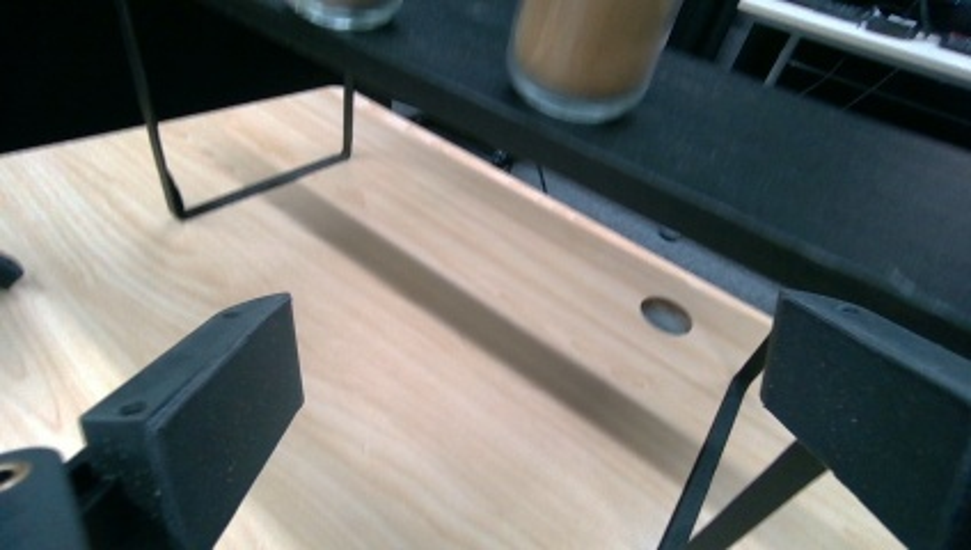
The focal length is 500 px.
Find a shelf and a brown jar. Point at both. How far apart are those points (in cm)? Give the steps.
Shelf: at (800, 173), depth ≈ 18.9 cm
Brown jar: at (589, 53), depth ≈ 17.2 cm
Gap across the image ≈ 9.2 cm
Depth gap = 18.9 - 17.2 = 1.7 cm
Total distance = sqrt(gap across the image^2 + depth gap^2) = sqrt(9.2^2 + 1.7^2) = 9.4 cm
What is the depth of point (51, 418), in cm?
27.3
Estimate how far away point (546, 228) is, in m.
0.493
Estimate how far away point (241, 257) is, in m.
0.388
